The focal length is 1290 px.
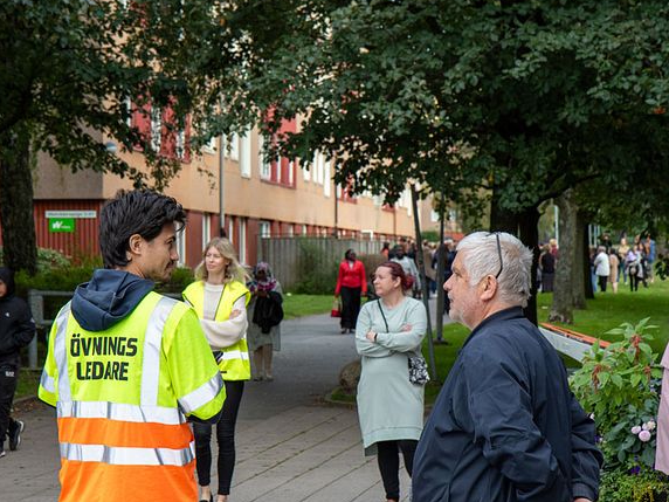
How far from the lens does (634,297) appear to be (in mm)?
40938

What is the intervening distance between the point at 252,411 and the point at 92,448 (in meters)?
11.3

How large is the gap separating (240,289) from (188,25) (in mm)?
8441

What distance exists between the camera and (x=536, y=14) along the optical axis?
14.6 metres

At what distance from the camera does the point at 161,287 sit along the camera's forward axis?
22756 millimetres

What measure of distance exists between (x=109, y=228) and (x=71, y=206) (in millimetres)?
29699

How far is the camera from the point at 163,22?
16.9 metres

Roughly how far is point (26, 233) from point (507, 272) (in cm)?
1962

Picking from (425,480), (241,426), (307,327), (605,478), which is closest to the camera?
(425,480)

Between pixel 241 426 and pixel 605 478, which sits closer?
pixel 605 478

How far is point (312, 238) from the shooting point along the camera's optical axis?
46004 mm

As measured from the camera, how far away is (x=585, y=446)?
3936mm

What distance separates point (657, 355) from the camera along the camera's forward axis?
26.1 feet

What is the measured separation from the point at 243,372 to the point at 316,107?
6959mm

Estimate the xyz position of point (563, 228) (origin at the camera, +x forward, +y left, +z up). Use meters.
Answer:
(29.78, -5.28, 0.51)

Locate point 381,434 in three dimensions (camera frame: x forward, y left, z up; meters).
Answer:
(8.38, -0.31, -1.19)

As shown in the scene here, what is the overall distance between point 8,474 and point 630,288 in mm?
38931

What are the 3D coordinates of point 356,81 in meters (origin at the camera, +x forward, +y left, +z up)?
(13.97, -0.23, 1.84)

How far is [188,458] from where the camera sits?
12.9 ft

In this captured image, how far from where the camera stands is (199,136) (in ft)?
49.0

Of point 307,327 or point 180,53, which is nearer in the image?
point 180,53

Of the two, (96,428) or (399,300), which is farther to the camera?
(399,300)

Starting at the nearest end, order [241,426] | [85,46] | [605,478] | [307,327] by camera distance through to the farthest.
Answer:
[605,478], [241,426], [85,46], [307,327]
